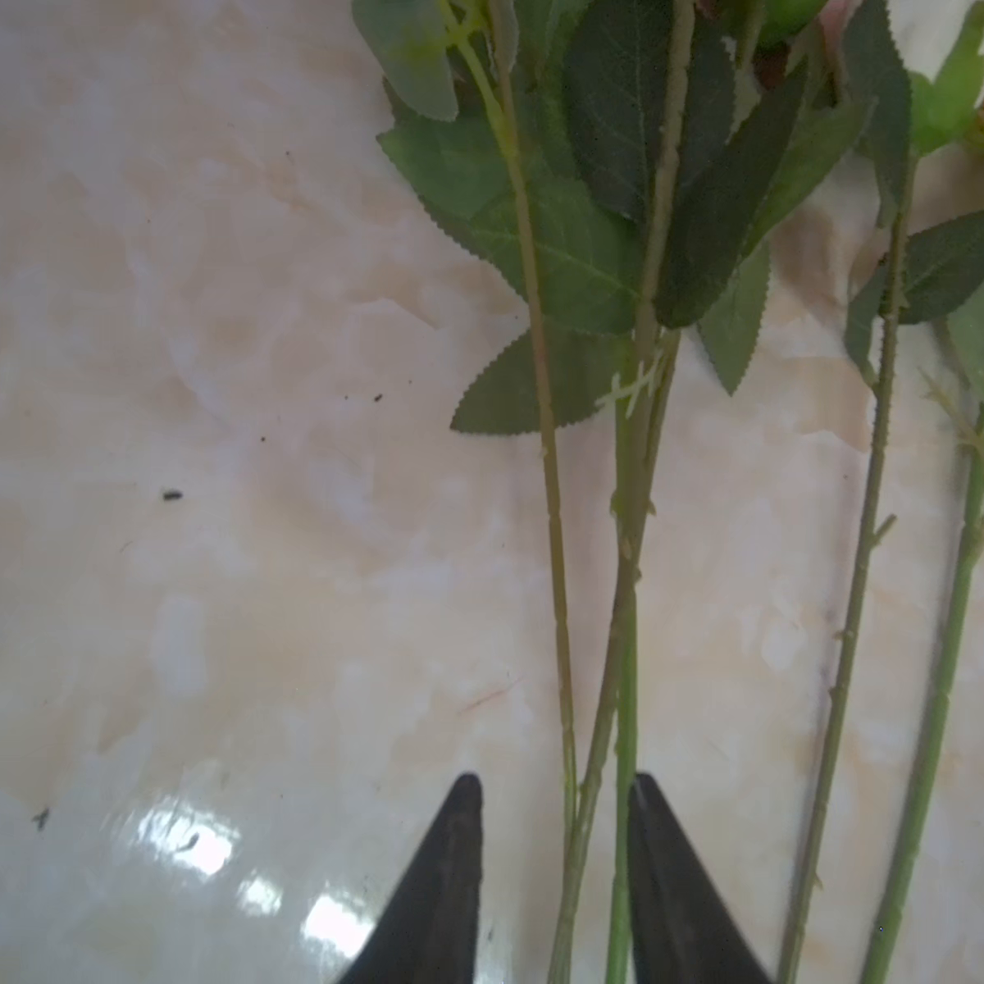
Question: Cropping away the half of the image without the green stem located at column 804, row 883, which half would be kept, left or right?
Answer: Right

Question: If a scanner bar swept this photo starting at its right side, which would it pass over later, the tall stem located at column 656, row 353 or the green stem located at column 804, row 883?
Answer: The tall stem

Question: Scanning this image right to left, as in Arabic, would you reach the tall stem located at column 656, row 353 after or before the centre?
Answer: Before

